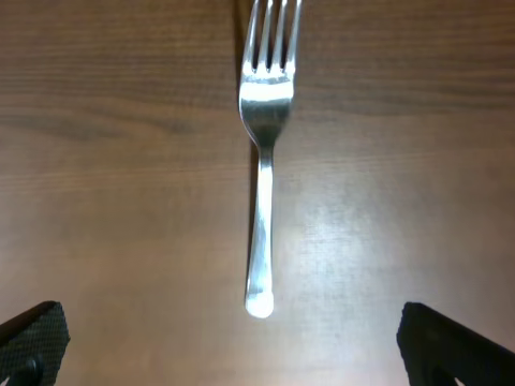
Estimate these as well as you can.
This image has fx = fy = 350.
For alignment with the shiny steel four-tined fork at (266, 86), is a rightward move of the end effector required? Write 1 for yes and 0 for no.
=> 1
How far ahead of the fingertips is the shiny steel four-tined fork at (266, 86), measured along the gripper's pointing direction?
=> 10.3 cm.
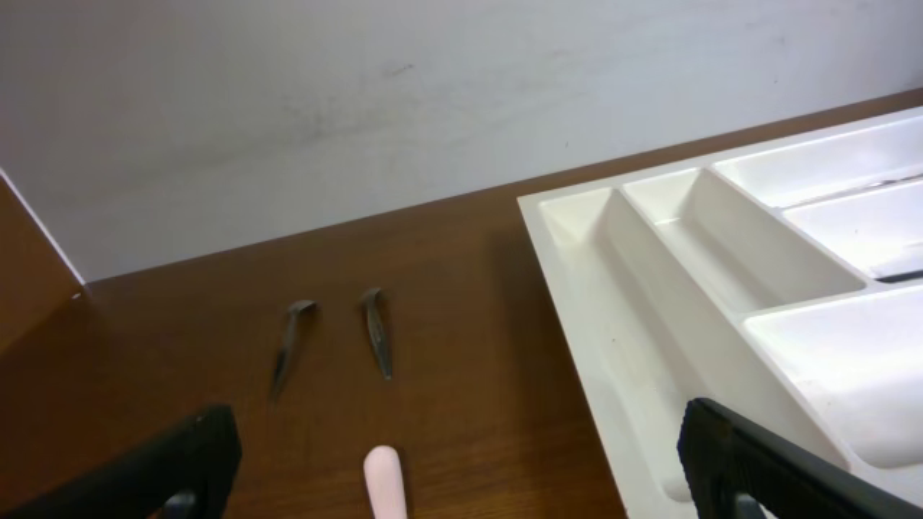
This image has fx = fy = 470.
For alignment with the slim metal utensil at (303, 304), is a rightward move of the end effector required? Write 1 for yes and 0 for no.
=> 0
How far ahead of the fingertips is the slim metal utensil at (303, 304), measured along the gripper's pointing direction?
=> 32.9 cm.
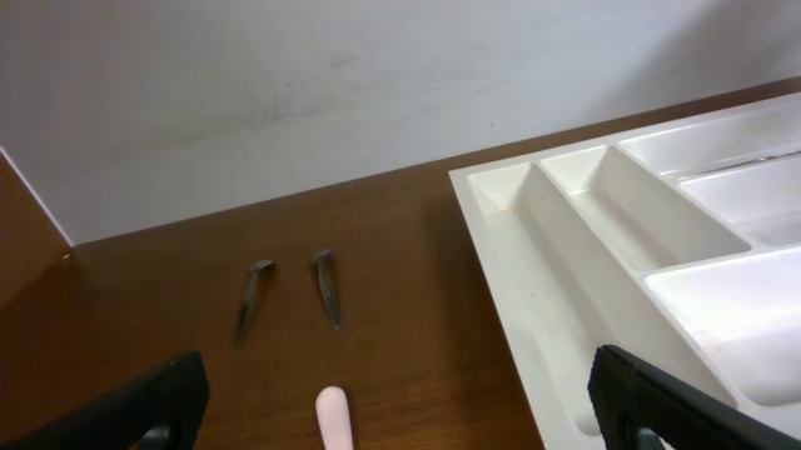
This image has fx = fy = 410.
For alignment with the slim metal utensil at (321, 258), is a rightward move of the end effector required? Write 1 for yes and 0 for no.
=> 0
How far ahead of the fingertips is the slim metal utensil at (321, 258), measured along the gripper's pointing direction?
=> 32.3 cm.
